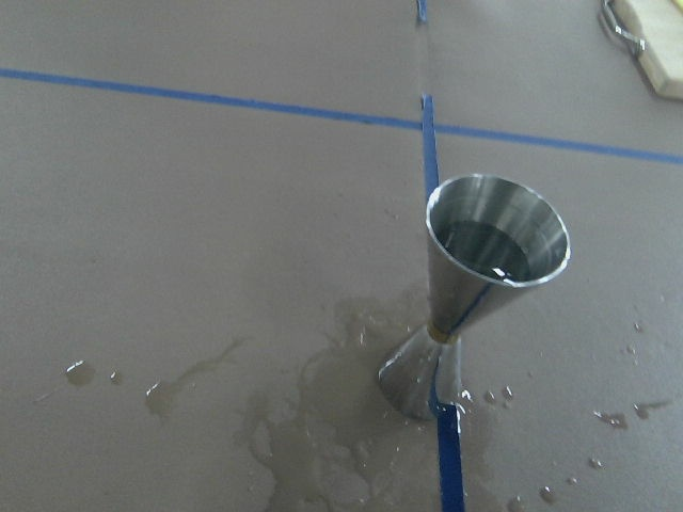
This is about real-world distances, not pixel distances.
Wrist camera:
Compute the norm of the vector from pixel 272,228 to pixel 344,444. Straight line: 13.6 cm.
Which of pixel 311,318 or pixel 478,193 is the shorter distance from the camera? Pixel 478,193, it seems.
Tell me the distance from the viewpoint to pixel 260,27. The camera is 44.8 cm from pixel 260,27.
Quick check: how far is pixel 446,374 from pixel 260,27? Approximately 36.2 cm.
